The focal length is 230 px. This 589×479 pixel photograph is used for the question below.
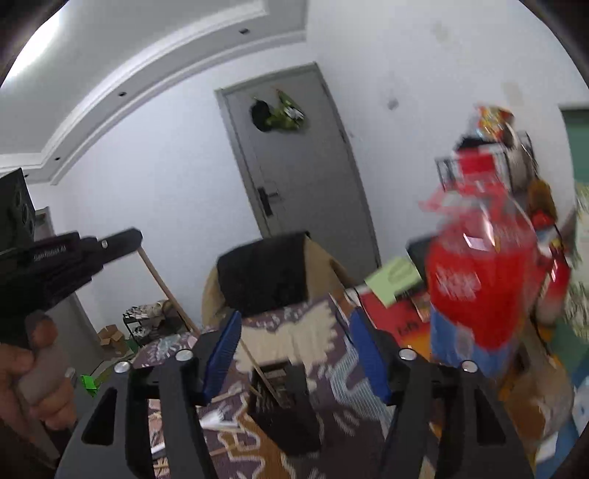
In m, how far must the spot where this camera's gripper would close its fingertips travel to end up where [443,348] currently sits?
0.130

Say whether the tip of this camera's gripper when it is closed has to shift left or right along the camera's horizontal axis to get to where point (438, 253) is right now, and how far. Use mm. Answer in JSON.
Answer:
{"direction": "right", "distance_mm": 102}

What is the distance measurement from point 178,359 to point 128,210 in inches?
87.51

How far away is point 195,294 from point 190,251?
15.96 inches

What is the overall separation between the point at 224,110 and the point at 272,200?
0.870m

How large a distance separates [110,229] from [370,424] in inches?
96.96

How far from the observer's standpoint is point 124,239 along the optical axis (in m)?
0.156

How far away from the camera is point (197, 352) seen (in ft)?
0.247

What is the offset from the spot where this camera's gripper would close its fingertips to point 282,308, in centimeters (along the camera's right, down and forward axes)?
(-3.3, 11.9, 48.9)

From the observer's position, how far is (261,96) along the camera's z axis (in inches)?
58.46

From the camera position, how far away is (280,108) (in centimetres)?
146.8

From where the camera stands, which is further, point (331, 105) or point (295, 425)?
point (331, 105)

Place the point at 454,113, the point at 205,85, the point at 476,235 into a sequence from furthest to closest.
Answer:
1. the point at 205,85
2. the point at 454,113
3. the point at 476,235

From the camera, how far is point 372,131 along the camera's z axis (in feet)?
3.742

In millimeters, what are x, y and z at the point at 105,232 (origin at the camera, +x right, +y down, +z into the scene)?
(-1917, -209, 1693)

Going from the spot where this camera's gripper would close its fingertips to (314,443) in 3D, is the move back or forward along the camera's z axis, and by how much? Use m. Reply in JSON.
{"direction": "forward", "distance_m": 0.069}

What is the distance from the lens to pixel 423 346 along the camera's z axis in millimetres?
319

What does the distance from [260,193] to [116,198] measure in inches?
56.30

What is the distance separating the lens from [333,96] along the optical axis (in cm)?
146.4

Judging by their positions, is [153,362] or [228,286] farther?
[228,286]

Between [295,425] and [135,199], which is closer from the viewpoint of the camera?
[295,425]

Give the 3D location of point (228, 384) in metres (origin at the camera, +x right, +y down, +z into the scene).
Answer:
(-0.129, 0.257, 0.377)

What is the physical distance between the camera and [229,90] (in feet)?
4.771

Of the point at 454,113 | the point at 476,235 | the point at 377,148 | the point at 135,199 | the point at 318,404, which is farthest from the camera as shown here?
the point at 135,199

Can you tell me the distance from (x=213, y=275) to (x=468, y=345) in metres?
0.764

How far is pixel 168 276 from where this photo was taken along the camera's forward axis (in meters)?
1.836

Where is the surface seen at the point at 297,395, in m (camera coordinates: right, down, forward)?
(0.004, 0.135, 0.185)
